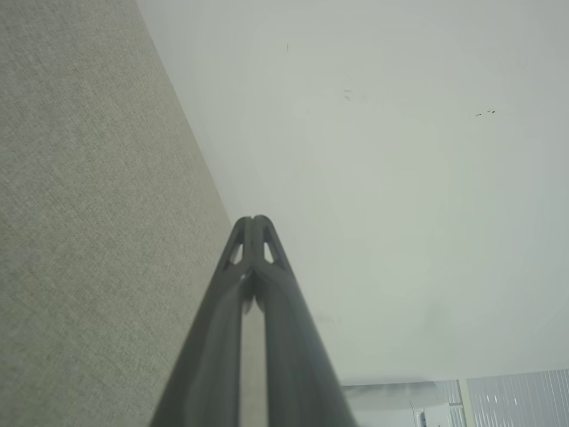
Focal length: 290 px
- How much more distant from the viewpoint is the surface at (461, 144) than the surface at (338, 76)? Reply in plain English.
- The surface at (461, 144) is more remote from the camera than the surface at (338, 76) by 3.7 inches.
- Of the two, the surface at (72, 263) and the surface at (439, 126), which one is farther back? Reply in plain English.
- Comparing the surface at (72, 263) with the surface at (439, 126), the object at greater depth is the surface at (439, 126).
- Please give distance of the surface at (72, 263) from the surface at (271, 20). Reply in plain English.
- A string stretched from the surface at (72, 263) to the surface at (271, 20) would measure 19.3 inches.
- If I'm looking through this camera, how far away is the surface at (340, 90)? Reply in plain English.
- The picture puts the surface at (340, 90) at a depth of 21.8 inches.
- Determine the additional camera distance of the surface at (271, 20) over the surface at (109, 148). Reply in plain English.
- Relative to the camera, the surface at (271, 20) is deeper than the surface at (109, 148) by 10.5 inches.
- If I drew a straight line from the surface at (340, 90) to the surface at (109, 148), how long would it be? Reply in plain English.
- The segment joining the surface at (340, 90) and the surface at (109, 148) has a length of 18.0 inches.
